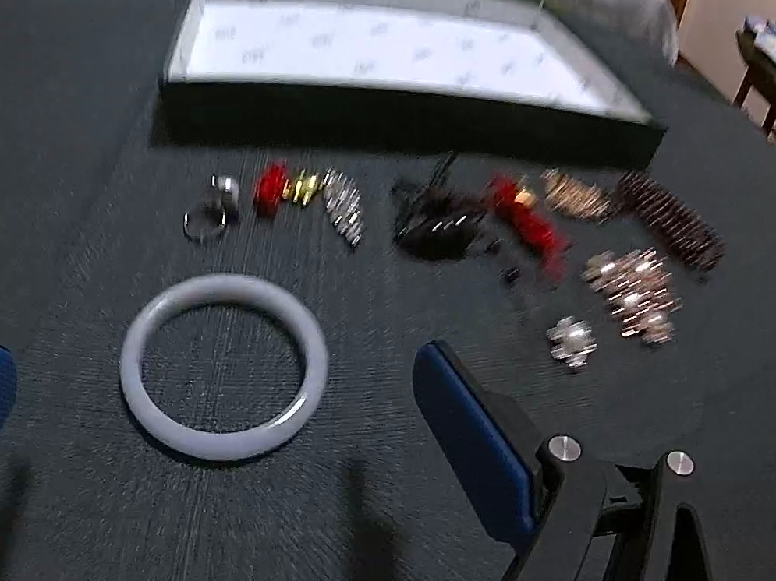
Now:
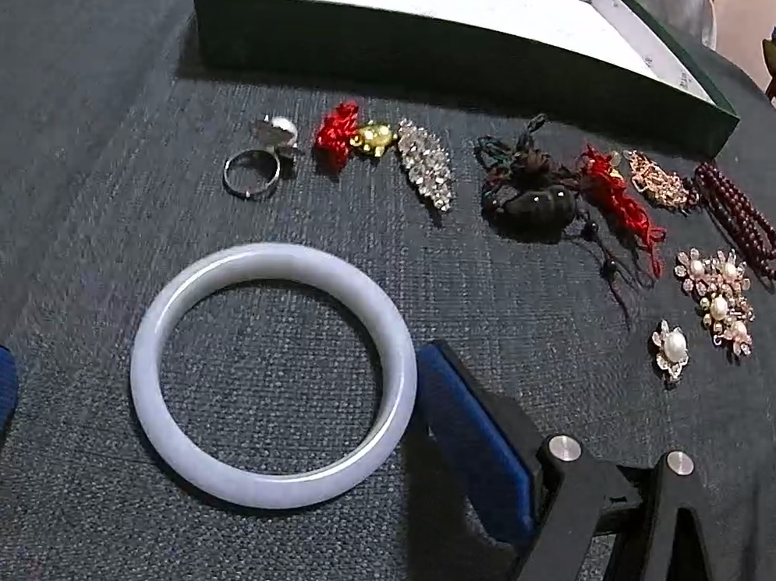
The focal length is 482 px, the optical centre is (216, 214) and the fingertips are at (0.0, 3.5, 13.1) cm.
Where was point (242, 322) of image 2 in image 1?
[197, 332]
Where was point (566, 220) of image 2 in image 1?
[467, 241]
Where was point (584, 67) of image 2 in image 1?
[502, 108]
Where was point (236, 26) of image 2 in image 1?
[195, 103]
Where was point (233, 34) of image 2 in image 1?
[193, 109]
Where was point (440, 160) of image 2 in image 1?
[354, 203]
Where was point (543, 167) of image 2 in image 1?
[448, 199]
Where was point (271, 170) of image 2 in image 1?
[219, 220]
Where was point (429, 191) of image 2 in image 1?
[343, 229]
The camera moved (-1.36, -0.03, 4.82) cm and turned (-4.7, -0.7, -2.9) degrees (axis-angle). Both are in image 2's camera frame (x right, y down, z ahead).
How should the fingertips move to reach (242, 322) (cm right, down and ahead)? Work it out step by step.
Same point in image 1: (197, 332)
Lens distortion: small
Without the rotation = (197, 332) rotated by (4.7, 0.7, 2.9) degrees = (198, 290)
Parallax in x = 198 - 242 = -44 px
Pixels from centre = 198 - 216 = -18 px
Depth = (focal length * move right - pixels from centre * move ahead) / parallax = (482 * (-1.36) - (-18) * 4.82) / (-44) = (-655.52 - (-86.76)) / (-44) = -568.76 / (-44) = 12.9 cm
Right of the camera = (x - centre x) * depth / focal length = (242 - 216) * 12.9 / 482 = 0.7 cm
Down from the camera = (y - centre y) * depth / focal length = (322 - 214) * 12.9 / 482 = 2.9 cm
From the fingertips = (right, down, depth) - fingertips = (0.7, 2.9, 12.9) - (0.0, 3.5, 13.1) = (0.7, -0.6, -0.2) cm
Between the fingers? yes
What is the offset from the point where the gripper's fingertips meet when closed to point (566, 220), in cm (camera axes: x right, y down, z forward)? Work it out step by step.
Same point in image 1: (467, 241)
Lens distortion: too large to triangulate
Depth by eye: about 13.6 cm
Right of the camera: about 12.3 cm
Down from the camera: about 0.2 cm
From the fingertips = (right, down, depth) - fingertips = (12.3, 0.2, 13.6) - (0.0, 3.5, 13.1) = (12.3, -3.3, 0.5) cm
Between the fingers? no
